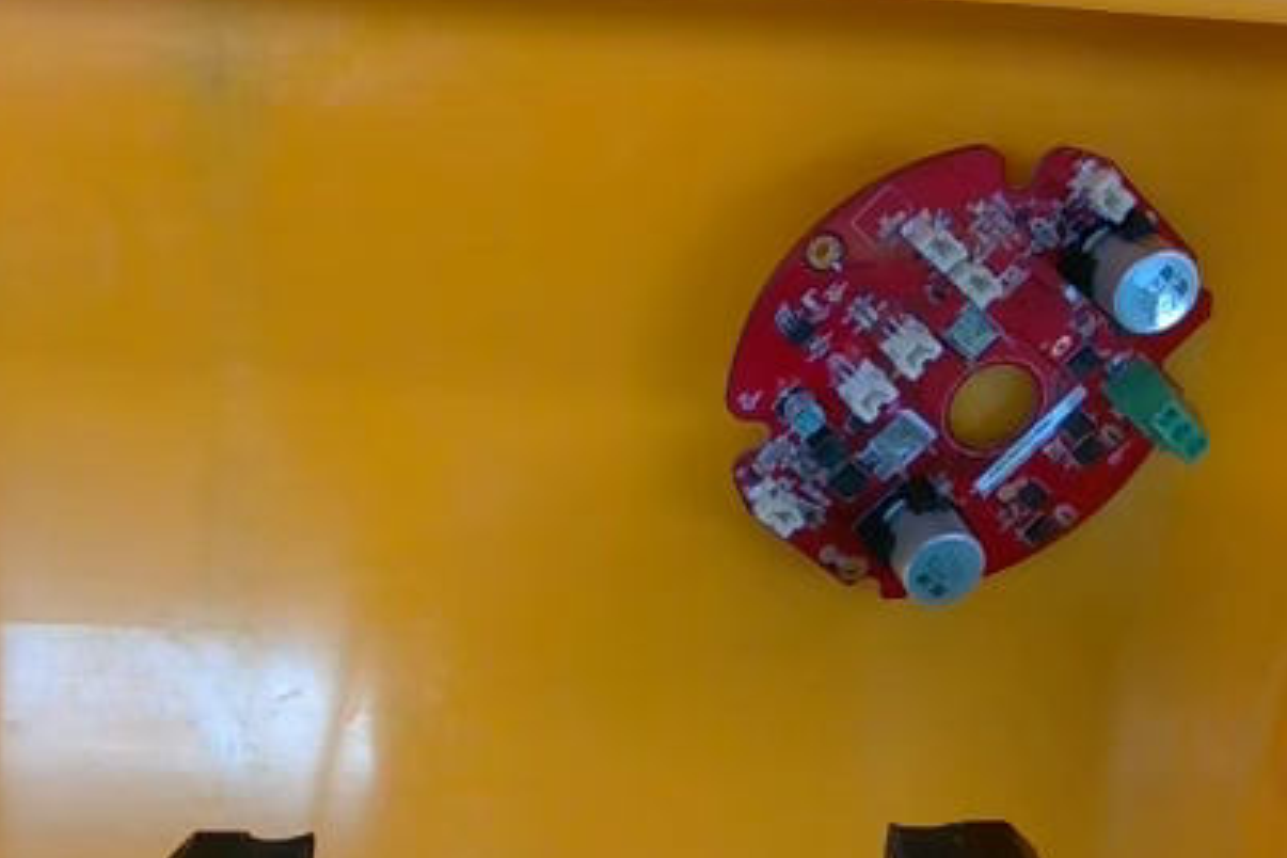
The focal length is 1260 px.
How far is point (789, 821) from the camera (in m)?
0.277
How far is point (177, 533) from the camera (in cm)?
24.7
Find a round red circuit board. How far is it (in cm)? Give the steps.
Pixel: (856, 369)
Endpoints: (743, 499), (1176, 232)
Size in pixels = sqrt((1176 - 743)^2 + (499 - 232)^2) = 509 px
True size: about 9.1 cm
Distance from the camera = focal length * true size / size in pixels = 1260 * 9.1 / 509 = 22.5 cm
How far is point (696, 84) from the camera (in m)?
0.224
